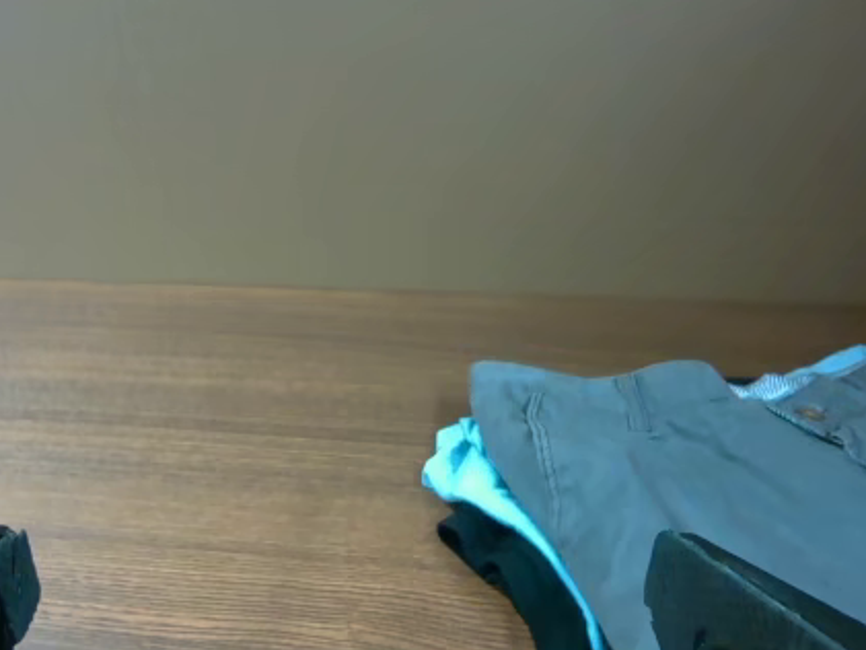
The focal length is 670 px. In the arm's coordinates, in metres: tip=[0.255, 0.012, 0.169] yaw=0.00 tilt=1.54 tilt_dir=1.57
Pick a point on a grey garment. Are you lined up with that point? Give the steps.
Grey garment: pixel (632, 453)
Spot straight below the gripper: below the picture
Error right in the picture ≈ 0.150 m
Error up in the picture ≈ 0.208 m
Picture right, in the arm's axes = (cos(yaw), sin(yaw)) = (cos(0.00), sin(0.00)) = (1.000, 0.000)
Picture up, in the arm's axes = (-sin(yaw), cos(yaw)) = (0.000, 1.000)
Move = error right × picture right + error up × picture up = 0.150 × (1.000, 0.000) + 0.208 × (0.000, 1.000) = (0.150, 0.208) m
Goal = tip + move = (0.255, 0.012) + (0.150, 0.208) = (0.405, 0.220) m
Distance to move = √(0.150² + 0.208²) = 0.256 m
Lined up (within 0.02 m)? 0.256 ≥ 0.02, so no
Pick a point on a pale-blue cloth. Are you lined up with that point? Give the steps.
Pale-blue cloth: pixel (459, 474)
Spot straight below the gripper: below the picture
Error right in the picture ≈ 0.065 m
Error up in the picture ≈ 0.220 m
Picture right, in the arm's axes = (cos(yaw), sin(yaw)) = (cos(0.00), sin(0.00)) = (1.000, 0.000)
Picture up, in the arm's axes = (-sin(yaw), cos(yaw)) = (0.000, 1.000)
Move = error right × picture right + error up × picture up = 0.065 × (1.000, 0.000) + 0.220 × (0.000, 1.000) = (0.065, 0.220) m
Goal = tip + move = (0.255, 0.012) + (0.065, 0.220) = (0.320, 0.232) m
Distance to move = √(0.065² + 0.220²) = 0.229 m
Lined up (within 0.02 m)? 0.229 ≥ 0.02, so no
